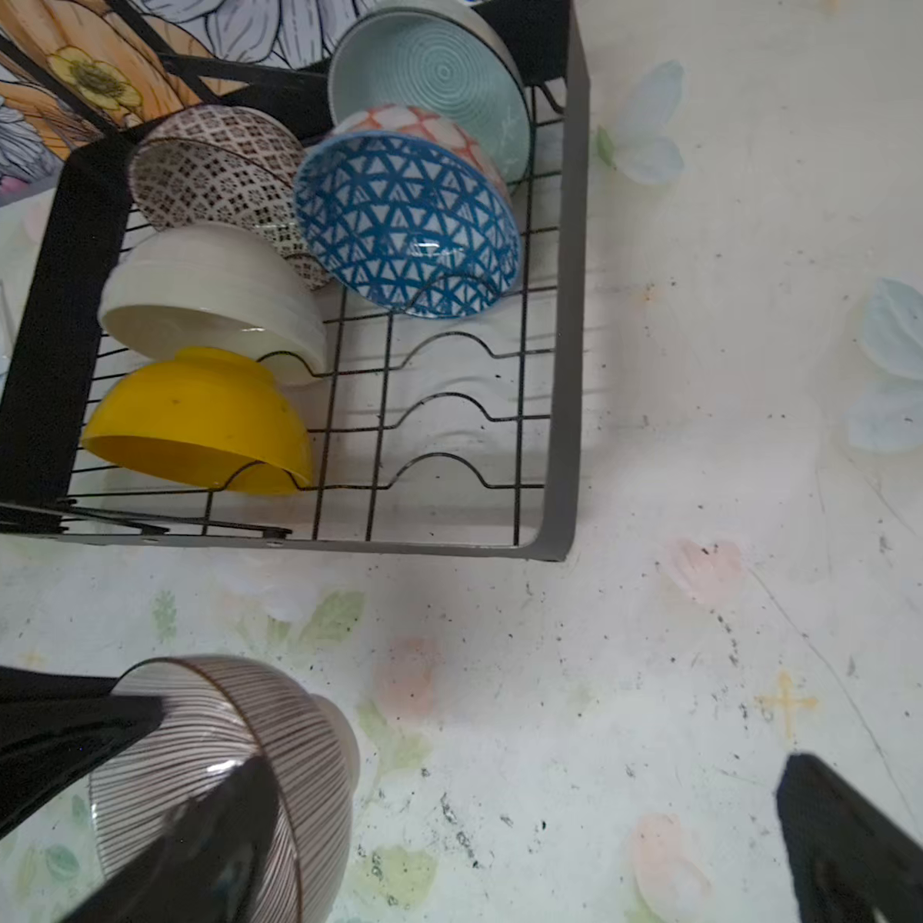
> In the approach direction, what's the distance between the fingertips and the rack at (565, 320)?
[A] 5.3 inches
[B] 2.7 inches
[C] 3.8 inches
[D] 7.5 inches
D
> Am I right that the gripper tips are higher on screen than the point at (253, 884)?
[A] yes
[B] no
A
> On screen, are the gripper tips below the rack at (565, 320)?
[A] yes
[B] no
A
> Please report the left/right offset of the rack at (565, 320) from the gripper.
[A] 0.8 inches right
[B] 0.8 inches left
A
